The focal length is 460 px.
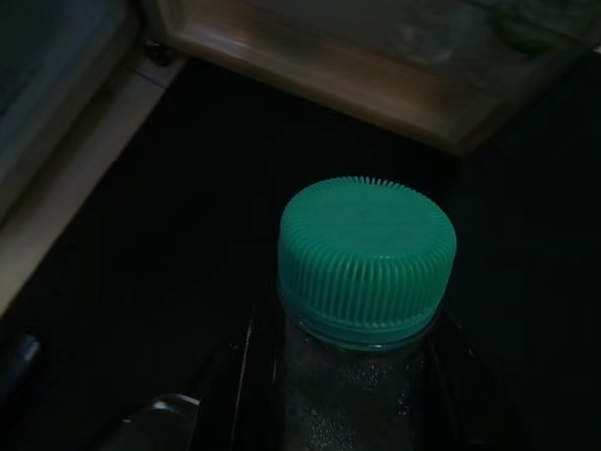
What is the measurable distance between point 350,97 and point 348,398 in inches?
25.65

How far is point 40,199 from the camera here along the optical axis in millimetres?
699

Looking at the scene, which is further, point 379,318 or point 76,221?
point 76,221

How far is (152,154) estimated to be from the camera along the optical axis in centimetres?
72.9

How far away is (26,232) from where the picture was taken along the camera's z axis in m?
0.686

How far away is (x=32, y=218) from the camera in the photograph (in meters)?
0.692

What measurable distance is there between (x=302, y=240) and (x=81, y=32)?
0.723 metres

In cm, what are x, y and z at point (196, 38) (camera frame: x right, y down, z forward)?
(-15.7, -28.3, 68.7)

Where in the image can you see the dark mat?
(168, 238)

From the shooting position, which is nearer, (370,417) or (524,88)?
(370,417)

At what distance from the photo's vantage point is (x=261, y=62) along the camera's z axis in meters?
0.685

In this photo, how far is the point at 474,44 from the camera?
367 millimetres

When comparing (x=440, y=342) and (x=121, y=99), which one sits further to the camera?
(x=121, y=99)

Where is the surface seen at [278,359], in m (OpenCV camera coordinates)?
(-0.004, 0.024, 0.083)

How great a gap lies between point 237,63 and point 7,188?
373 mm

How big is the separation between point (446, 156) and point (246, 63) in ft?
1.155

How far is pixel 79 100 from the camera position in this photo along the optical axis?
0.693 m

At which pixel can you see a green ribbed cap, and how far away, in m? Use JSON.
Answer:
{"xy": [367, 255], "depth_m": 0.066}

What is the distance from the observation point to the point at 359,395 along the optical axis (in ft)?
0.257
